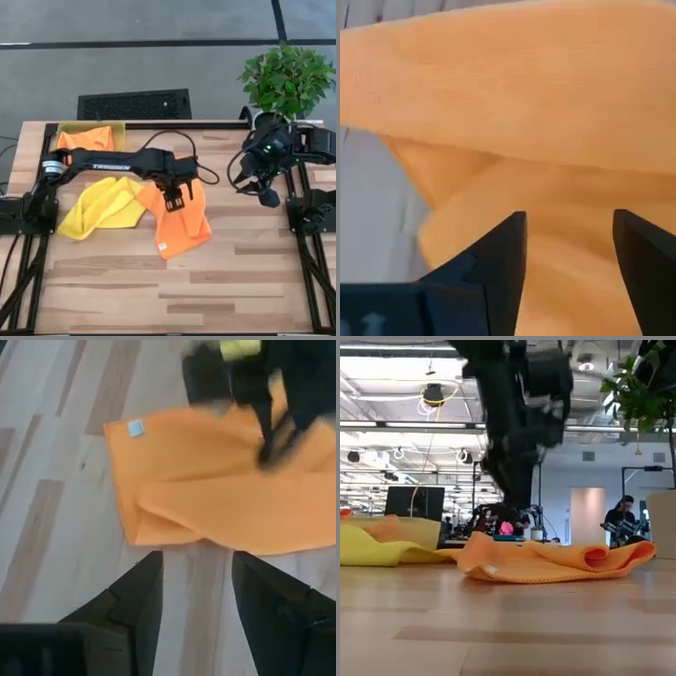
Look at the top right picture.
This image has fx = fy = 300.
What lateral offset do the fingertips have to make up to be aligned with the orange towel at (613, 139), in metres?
Right 0.028 metres
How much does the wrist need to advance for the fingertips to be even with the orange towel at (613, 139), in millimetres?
~58 millimetres
